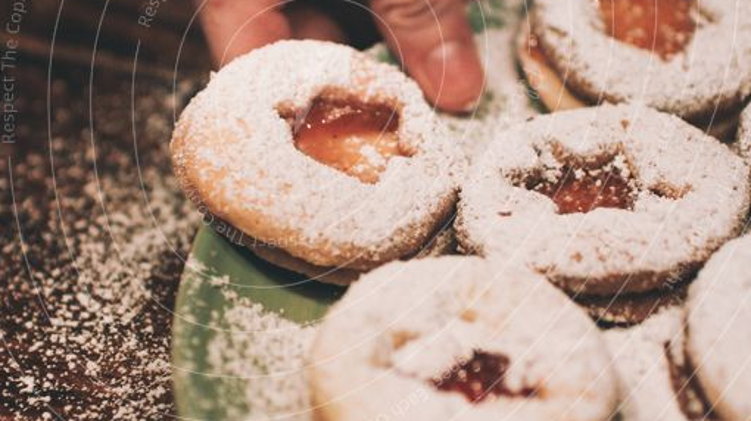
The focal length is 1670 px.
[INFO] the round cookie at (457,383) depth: 308 millimetres
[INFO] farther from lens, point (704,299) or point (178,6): point (178,6)
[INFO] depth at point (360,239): 339 millimetres
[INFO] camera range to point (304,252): 340 millimetres
